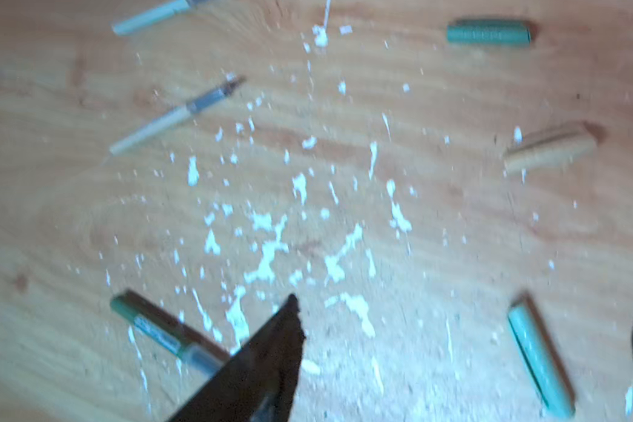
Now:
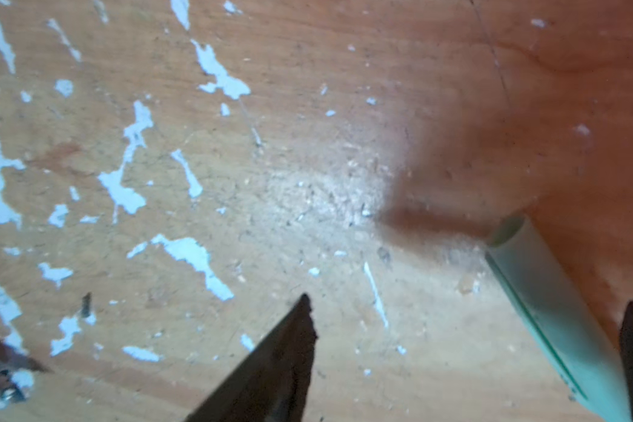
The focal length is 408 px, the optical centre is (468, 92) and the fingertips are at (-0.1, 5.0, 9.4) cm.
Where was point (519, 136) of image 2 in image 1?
[524, 264]
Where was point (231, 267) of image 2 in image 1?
[378, 316]
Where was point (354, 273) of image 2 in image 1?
[440, 326]
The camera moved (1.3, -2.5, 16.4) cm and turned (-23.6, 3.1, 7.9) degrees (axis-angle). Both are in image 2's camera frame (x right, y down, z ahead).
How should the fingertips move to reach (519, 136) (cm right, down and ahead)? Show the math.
In image 1: (524, 264)
Lens distortion: small, but non-square pixels can throw off triangulation
Depth by eye ≈ 10.5 cm
Right of the camera = (x − centre x) × depth / focal length = (519 − 468) × 10.5 / 408 = 1.3 cm
Down from the camera = (y − centre y) × depth / focal length = (136 − 92) × 10.5 / 408 = 1.1 cm
From the fingertips = (right, down, depth) − fingertips = (1.3, 1.1, 10.5) − (-0.1, 5.0, 9.4) = (1.4, -3.9, 1.1) cm
Between the fingers? no
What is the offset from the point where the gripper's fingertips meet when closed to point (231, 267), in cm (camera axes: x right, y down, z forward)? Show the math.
In image 1: (378, 316)
Lens distortion: small
Corrected for the turn = (378, 316) rotated by (23.6, -3.1, -7.9) degrees = (385, 141)
Disparity in x = 385 − 231 = 154 px
Pixels from centre = 385 − 468 = -83 px
Depth = (focal length × move right − pixels from centre × move ahead) / disparity = (408 × 1.3 − (-83) × 16.4) / 154 = (530.4 − (-1361.2)) / 154 = 1891.6 / 154 = 12.3 cm
Right of the camera ≈ -7.1 cm
Down from the camera ≈ 5.0 cm
From the fingertips = (right, down, depth) − fingertips = (-7.1, 5.0, 12.3) − (-0.1, 5.0, 9.4) = (-7.0, 0.0, 2.9) cm
Between the fingers? no
